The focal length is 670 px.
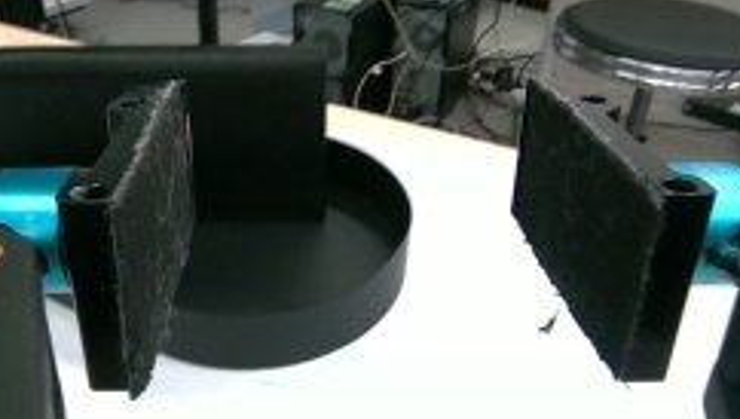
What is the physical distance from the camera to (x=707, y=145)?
6.079ft

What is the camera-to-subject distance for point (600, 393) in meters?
0.277

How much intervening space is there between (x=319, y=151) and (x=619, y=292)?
254 mm

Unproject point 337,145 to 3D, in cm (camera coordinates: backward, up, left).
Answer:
(-36.8, 3.6, 1.8)

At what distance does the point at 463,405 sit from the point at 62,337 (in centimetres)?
16.8

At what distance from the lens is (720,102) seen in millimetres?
1985

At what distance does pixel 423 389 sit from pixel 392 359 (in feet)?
0.062

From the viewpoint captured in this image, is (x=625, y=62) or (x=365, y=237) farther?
(x=625, y=62)

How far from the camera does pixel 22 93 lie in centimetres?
29.7

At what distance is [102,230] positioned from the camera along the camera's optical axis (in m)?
0.072

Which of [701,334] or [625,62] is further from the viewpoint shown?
[625,62]

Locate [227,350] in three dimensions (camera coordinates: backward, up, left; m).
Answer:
(-0.263, -0.056, 0.057)

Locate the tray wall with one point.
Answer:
[328, 292]

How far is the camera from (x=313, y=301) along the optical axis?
305 mm

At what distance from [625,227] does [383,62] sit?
1698 mm

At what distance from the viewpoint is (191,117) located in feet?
1.031

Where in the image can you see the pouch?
[252,129]

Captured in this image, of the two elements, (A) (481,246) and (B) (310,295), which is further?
(A) (481,246)

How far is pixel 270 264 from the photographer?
32.6 cm
